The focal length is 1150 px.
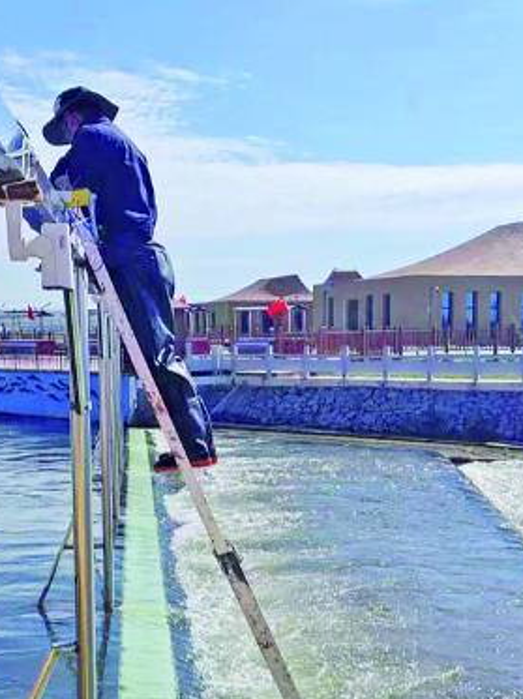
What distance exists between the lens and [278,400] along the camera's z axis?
2862 cm

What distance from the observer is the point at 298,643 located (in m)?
8.44

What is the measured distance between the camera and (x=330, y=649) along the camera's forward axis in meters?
8.32

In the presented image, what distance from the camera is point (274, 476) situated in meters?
18.8

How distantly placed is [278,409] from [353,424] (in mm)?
2238

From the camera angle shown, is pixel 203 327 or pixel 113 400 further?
pixel 203 327

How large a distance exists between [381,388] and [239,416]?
388 centimetres

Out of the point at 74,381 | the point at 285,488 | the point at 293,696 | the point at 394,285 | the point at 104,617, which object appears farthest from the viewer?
the point at 394,285

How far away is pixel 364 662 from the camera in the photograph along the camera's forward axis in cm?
804

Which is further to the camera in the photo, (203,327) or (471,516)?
(203,327)

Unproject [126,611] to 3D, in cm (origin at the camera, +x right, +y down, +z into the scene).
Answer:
(-102, 199, 854)

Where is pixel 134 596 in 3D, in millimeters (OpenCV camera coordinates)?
(-1027, 1995, 9101)

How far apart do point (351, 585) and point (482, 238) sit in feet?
121

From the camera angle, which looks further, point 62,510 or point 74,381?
point 62,510

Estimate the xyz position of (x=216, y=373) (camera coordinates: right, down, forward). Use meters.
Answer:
(-1.21, 0.68, 30.93)

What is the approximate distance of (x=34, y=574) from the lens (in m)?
9.76

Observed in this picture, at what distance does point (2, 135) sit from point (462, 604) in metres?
5.82

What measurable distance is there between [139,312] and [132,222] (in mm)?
346

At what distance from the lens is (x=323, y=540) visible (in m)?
12.8

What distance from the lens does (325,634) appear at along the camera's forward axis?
8.71 metres

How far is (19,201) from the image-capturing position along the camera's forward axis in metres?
3.86

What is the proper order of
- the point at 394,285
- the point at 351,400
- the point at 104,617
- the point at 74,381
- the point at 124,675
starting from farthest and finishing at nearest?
the point at 394,285
the point at 351,400
the point at 104,617
the point at 124,675
the point at 74,381

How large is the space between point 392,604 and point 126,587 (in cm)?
230
